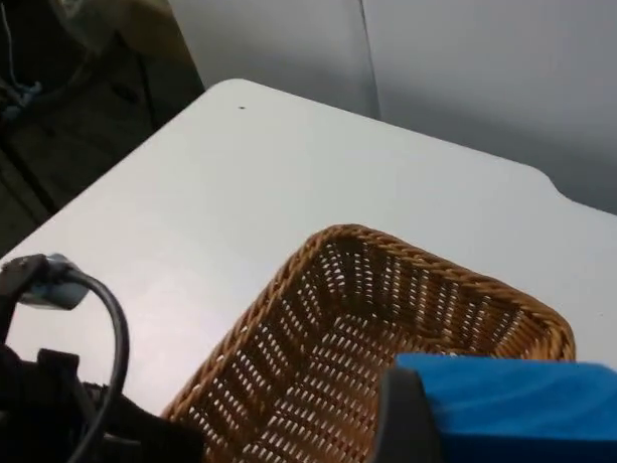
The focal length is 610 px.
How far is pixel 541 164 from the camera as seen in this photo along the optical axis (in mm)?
722

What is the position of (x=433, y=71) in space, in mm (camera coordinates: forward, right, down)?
(742, 149, -191)

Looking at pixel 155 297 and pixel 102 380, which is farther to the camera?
pixel 155 297

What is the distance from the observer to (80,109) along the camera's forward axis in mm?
2403

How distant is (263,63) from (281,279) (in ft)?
1.843

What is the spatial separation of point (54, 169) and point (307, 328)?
1.880 metres

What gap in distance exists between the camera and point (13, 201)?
204.2cm

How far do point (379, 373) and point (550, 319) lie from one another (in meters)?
0.152

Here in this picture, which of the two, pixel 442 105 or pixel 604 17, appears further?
pixel 442 105

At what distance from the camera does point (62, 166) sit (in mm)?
2161

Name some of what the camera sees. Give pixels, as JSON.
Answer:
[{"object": "blue cube", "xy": [513, 411]}]

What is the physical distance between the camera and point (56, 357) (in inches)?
12.18

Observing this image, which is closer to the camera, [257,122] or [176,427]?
[176,427]

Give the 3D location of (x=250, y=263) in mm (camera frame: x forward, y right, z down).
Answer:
(651, -62, 34)

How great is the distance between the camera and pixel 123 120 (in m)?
2.281

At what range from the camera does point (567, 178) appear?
709 millimetres

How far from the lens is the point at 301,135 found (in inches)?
31.05

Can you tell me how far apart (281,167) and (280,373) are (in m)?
0.315
